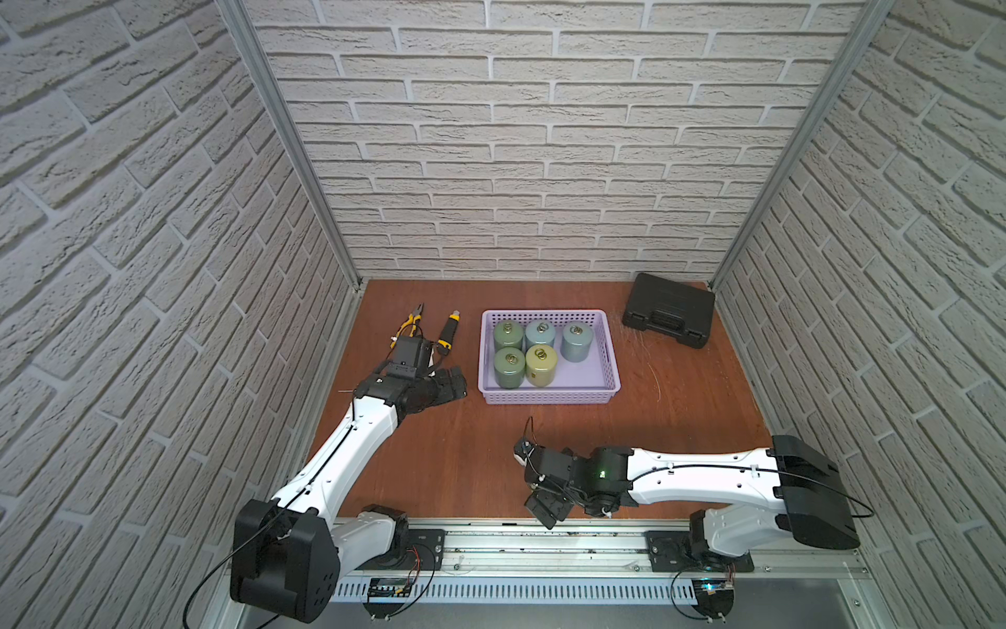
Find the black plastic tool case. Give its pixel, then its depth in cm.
(685, 311), 108.6 cm
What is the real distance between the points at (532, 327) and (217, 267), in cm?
67.1
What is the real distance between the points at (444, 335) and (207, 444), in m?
0.563
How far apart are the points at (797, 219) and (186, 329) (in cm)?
128.4
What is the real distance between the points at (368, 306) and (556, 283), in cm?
59.5
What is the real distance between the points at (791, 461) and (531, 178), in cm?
81.2
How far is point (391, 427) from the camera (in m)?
0.557
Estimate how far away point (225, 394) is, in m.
0.715
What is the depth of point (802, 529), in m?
0.422
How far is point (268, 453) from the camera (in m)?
0.851
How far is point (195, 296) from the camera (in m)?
0.640
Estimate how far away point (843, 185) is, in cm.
78.7
